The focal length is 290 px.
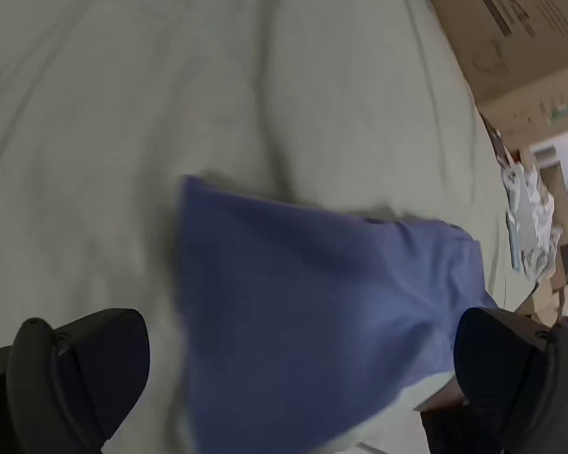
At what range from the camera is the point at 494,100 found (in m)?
0.684

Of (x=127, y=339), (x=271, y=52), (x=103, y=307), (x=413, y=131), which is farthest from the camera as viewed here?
(x=413, y=131)

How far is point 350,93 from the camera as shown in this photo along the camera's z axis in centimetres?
30.1

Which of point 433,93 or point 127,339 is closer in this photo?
point 127,339

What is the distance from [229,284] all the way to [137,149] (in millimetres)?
99

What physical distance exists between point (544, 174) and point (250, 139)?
77.81 inches

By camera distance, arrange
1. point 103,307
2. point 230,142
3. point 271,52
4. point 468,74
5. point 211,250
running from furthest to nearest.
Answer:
point 468,74 → point 271,52 → point 230,142 → point 211,250 → point 103,307

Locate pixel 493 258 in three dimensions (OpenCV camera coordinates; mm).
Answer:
(442, 85, 521)

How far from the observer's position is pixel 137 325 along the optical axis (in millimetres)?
81

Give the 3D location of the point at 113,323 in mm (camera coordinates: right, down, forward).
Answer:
(-45, 27, 69)

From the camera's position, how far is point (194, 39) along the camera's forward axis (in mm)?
194

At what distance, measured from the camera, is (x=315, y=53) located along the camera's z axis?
278mm

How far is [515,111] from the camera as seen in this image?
709 mm

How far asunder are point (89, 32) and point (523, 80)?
1.007 metres

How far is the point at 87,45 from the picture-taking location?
0.144 meters

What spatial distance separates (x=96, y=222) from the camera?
14.4 centimetres

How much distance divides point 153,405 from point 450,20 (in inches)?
49.81

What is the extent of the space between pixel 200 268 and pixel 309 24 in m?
0.293

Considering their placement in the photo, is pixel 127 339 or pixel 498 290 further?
pixel 498 290

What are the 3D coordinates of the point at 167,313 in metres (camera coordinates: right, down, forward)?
(-0.067, 0.052, 0.160)

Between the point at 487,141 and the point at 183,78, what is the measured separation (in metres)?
0.872

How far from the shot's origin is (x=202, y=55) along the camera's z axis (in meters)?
0.197
